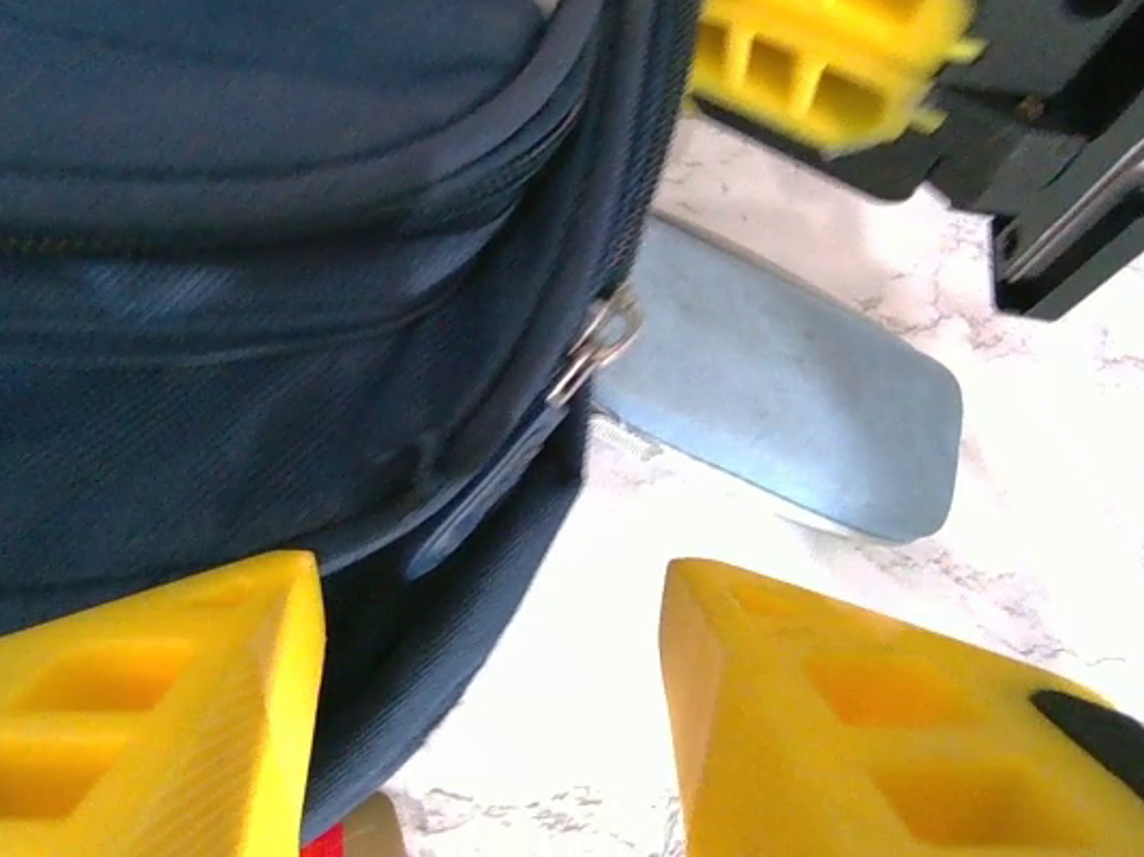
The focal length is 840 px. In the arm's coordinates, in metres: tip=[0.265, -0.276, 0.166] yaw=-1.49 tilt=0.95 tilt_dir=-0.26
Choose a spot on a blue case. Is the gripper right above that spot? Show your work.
Blue case: pixel (778, 397)
Going straight down, the gripper lands at: (255, 627)
Error right in the picture ≈ 0.157 m
Error up in the picture ≈ 0.076 m
Picture right, in the arm's axes = (cos(yaw), sin(yaw)) = (cos(-1.49), sin(-1.49)) = (0.081, -0.997)
Picture up, in the arm's axes = (-sin(yaw), cos(yaw)) = (0.997, 0.081)
Move = error right × picture right + error up × picture up = 0.157 × (0.081, -0.997) + 0.076 × (0.997, 0.081) = (0.088, -0.150) m
Target = tip + move = (0.265, -0.276) + (0.088, -0.150) = (0.353, -0.426) m
Distance to move = √(0.088² + (-0.150)²) = 0.174 m
Lined up (within 0.02 m)? 0.174 ≥ 0.02, so no
